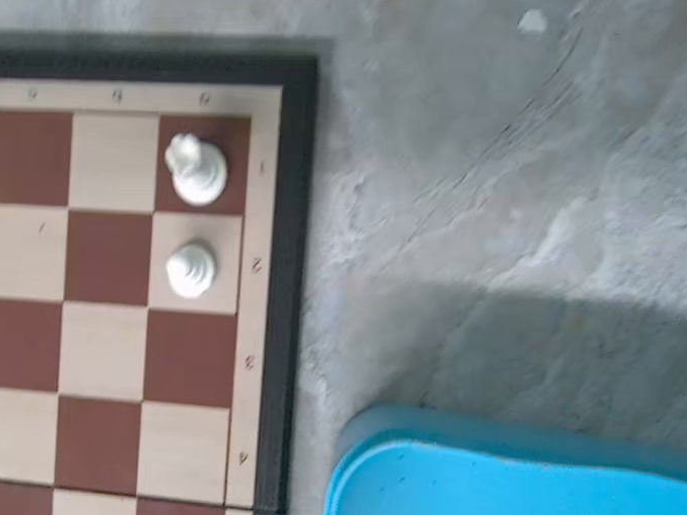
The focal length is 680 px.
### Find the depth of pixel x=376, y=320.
24.5 centimeters

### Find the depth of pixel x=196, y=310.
23.1 centimeters

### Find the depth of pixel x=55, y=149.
23.8 centimeters

